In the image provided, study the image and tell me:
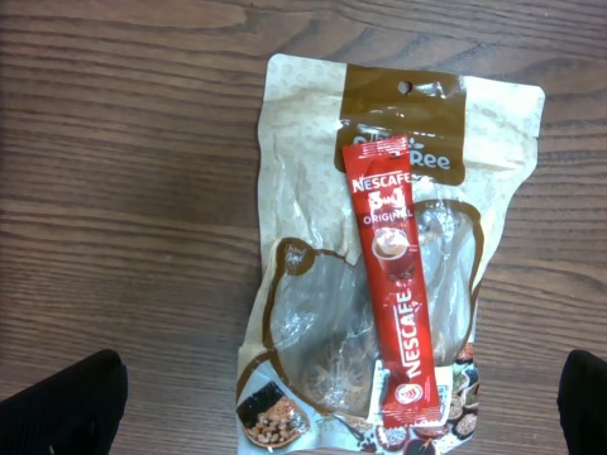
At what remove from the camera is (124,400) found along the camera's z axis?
10.0cm

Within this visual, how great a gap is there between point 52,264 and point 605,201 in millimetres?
334

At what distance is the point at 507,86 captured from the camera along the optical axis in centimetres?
22.3

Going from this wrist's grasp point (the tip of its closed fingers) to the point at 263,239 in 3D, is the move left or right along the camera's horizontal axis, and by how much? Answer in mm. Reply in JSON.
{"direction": "left", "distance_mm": 29}

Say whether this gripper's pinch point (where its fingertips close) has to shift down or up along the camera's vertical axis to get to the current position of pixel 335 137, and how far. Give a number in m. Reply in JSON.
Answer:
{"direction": "up", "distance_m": 0.081}

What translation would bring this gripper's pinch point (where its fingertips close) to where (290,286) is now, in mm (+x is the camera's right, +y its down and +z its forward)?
(-14, -1, 136)

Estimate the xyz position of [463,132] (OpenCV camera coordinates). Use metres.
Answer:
(0.088, -0.052, 0.218)

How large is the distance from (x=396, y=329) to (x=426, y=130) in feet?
0.349

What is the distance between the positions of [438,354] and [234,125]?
0.172 m

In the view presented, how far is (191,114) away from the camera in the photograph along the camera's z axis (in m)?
0.237

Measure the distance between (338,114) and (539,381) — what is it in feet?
0.696

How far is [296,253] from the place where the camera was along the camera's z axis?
0.750ft

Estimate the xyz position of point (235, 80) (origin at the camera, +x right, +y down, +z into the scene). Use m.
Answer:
(-0.037, -0.082, 0.233)

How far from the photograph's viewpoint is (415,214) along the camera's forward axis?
0.211 meters

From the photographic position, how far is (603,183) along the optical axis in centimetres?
23.2

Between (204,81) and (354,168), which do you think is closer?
(354,168)

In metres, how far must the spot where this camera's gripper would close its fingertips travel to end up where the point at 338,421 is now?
0.160

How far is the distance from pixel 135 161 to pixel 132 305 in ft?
0.283

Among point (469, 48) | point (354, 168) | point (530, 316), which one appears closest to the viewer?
point (354, 168)

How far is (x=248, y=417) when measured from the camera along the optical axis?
9.07 inches

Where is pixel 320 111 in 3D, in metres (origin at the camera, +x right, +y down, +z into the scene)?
(0.009, -0.061, 0.217)

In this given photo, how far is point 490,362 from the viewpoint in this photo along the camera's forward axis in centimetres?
25.3

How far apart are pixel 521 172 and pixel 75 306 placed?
0.900 feet

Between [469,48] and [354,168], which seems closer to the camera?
[354,168]

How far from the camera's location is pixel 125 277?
0.832ft

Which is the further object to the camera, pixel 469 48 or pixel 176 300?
pixel 176 300

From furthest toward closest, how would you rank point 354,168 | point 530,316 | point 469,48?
point 530,316 > point 469,48 > point 354,168
